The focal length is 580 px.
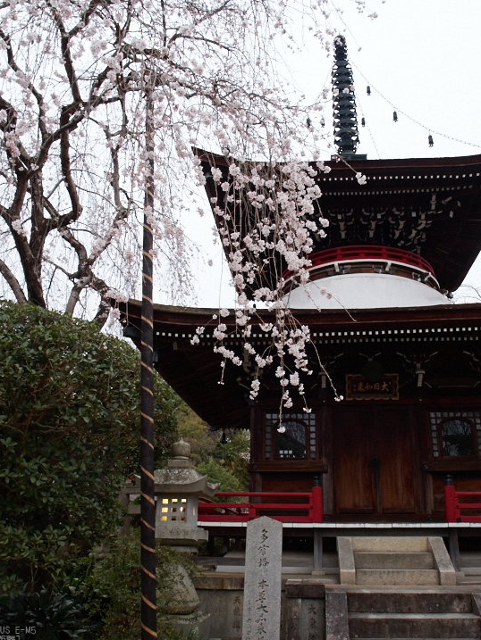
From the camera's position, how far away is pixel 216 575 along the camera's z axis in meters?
7.83

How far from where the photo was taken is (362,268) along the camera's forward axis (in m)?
11.9

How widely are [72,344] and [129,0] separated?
307 centimetres

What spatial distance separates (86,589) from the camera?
688 centimetres

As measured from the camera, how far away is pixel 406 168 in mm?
11010

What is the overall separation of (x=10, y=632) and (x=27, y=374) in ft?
8.95

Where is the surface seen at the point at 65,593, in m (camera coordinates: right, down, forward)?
(-2.05, 3.21, 6.86)

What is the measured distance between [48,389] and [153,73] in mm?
2869

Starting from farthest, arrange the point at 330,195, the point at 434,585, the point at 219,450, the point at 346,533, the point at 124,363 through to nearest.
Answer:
the point at 219,450 > the point at 330,195 > the point at 346,533 > the point at 434,585 > the point at 124,363

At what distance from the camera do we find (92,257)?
24.6 ft

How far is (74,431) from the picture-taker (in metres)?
5.55

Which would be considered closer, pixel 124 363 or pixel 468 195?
pixel 124 363

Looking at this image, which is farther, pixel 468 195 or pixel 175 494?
pixel 468 195

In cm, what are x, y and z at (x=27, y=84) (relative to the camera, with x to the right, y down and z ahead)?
(-169, -188, 475)

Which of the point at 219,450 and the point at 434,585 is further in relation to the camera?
the point at 219,450

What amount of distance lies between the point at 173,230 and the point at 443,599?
5140 millimetres

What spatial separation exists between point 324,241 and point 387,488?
5357mm

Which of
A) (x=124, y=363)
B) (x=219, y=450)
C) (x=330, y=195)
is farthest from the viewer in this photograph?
(x=219, y=450)

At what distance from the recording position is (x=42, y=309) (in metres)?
5.85

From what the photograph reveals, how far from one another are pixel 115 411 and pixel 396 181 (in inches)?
305

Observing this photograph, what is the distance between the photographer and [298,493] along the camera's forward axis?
9.32 meters

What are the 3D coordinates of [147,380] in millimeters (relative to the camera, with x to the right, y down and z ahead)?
(-692, 452, 4352)

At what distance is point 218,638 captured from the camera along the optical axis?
735 centimetres
